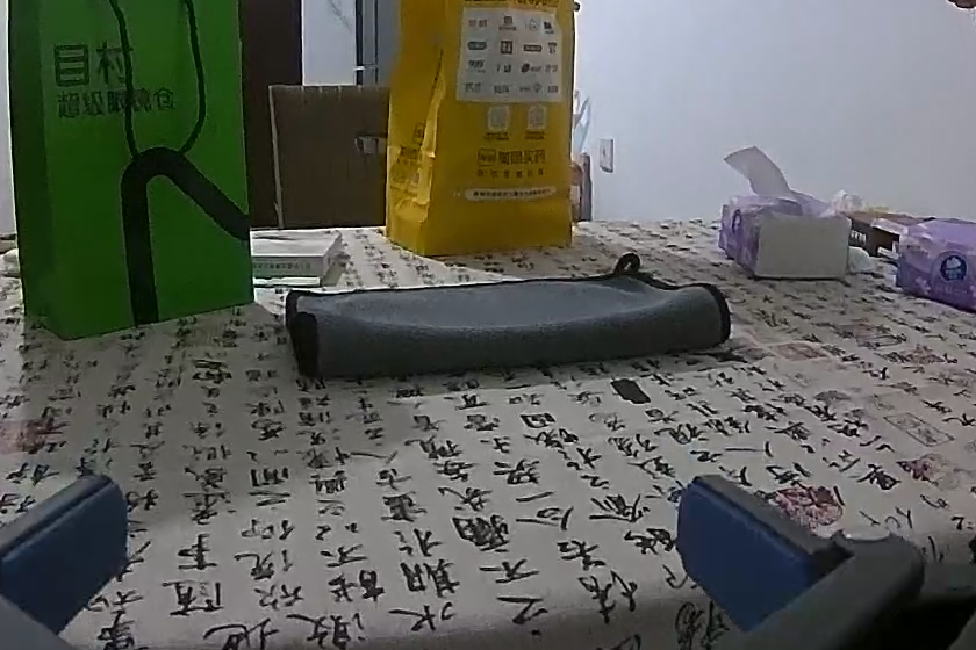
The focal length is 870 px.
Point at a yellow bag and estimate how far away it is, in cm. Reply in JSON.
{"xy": [482, 64], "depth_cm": 84.8}
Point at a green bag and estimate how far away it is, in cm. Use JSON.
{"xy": [128, 147], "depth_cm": 62.6}
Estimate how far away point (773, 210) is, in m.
0.782
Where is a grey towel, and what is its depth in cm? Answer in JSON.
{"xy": [547, 320], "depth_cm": 57.0}
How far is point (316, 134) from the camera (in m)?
1.581
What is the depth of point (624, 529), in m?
0.348
